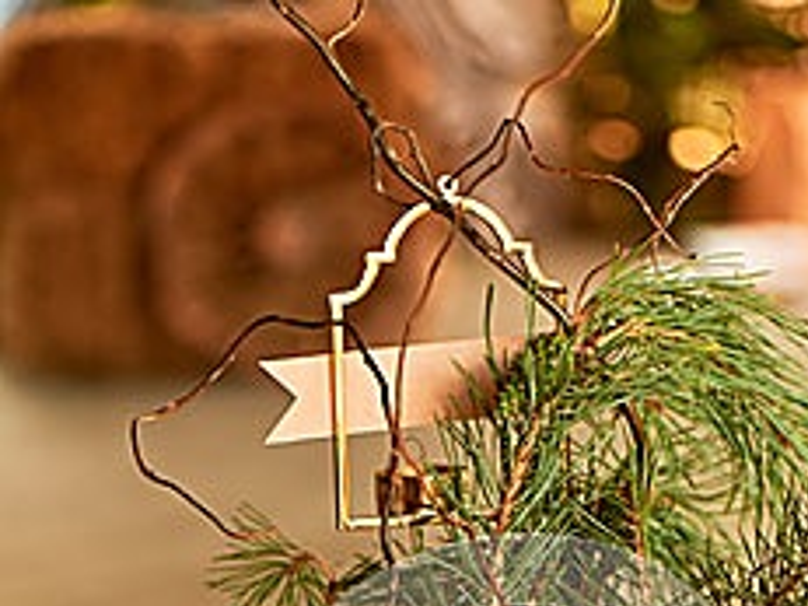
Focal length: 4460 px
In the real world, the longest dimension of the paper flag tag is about 0.11 m.
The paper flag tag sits 1.79 m from the camera.
